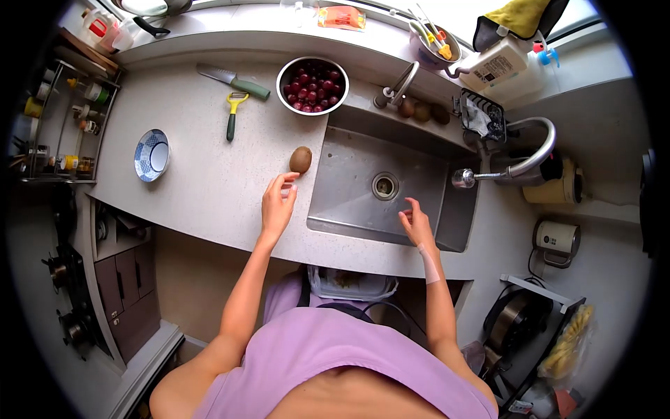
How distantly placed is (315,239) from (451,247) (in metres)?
0.527

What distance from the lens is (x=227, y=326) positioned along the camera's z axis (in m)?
0.306

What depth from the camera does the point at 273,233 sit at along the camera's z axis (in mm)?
397

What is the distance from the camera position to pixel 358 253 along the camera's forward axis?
57.9 cm

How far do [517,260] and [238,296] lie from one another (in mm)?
1053

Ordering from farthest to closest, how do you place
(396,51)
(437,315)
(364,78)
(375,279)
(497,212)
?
(375,279) > (497,212) > (364,78) > (396,51) > (437,315)

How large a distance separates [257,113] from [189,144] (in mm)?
222

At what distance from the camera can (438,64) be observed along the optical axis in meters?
0.374

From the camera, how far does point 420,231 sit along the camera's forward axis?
48.4 cm

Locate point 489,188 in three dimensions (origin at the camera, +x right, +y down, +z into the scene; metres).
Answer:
(0.578, -0.058, 0.623)

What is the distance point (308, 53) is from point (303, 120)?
194 mm

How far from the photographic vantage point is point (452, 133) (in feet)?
1.927

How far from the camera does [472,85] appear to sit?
0.419m

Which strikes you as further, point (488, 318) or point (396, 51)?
point (488, 318)

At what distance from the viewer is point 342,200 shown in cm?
78.7

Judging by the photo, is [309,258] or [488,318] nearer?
[309,258]

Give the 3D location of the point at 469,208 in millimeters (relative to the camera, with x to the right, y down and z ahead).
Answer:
(505, 14, 664)

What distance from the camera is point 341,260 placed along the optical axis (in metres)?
0.576

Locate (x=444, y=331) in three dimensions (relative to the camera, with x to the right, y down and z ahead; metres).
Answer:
(0.234, 0.259, 0.337)

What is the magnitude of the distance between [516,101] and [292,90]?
666 millimetres

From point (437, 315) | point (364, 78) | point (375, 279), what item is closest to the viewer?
point (437, 315)

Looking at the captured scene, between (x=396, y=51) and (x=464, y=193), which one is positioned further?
(x=464, y=193)

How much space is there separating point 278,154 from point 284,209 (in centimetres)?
18.6
